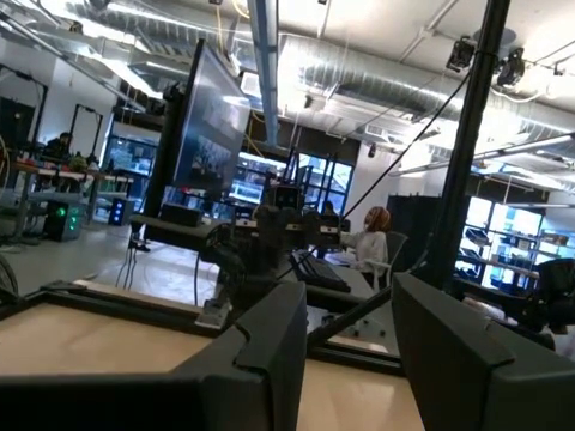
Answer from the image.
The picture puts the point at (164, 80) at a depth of 5.24 metres.
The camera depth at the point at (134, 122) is 5.59 metres.
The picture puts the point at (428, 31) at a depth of 3.22 metres.
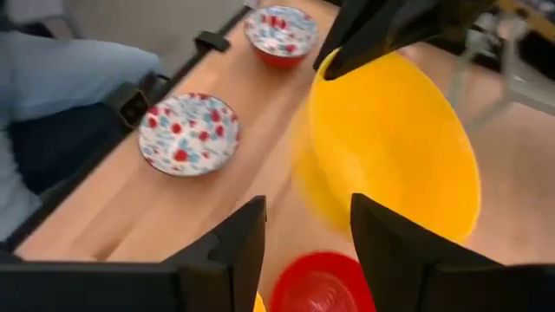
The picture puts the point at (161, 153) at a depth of 0.36 metres.
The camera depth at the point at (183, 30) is 1.79 metres.
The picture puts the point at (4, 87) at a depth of 0.61 metres.
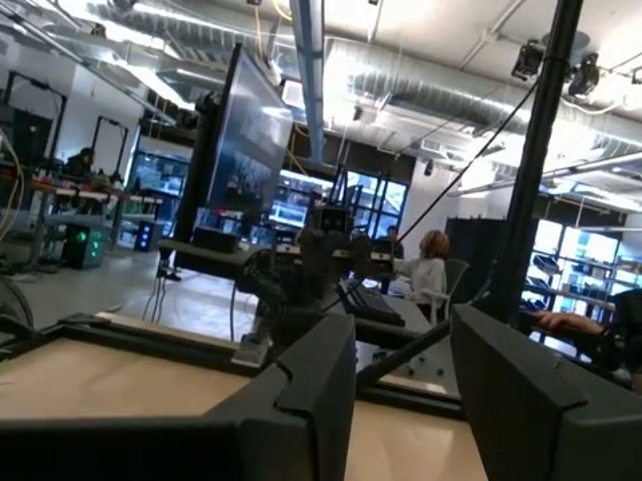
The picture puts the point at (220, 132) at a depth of 1.12 metres.
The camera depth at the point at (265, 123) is 1.42 metres.
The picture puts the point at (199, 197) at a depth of 1.13 metres.
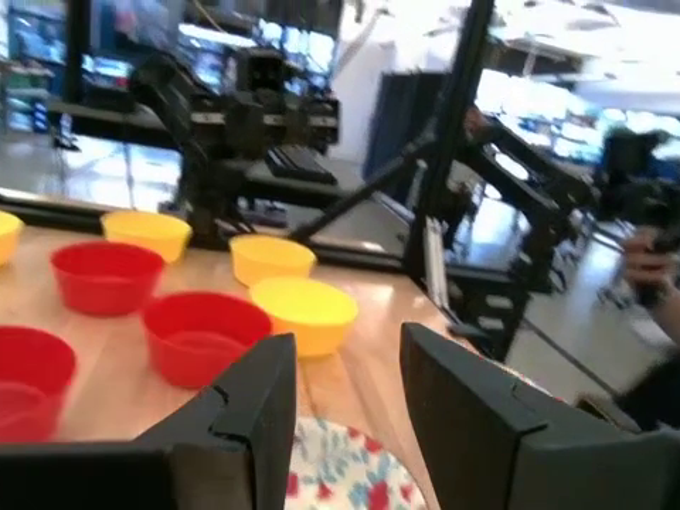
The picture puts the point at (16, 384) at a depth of 0.32 metres.
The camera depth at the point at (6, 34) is 3.93 metres.
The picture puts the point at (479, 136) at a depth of 0.86 metres.
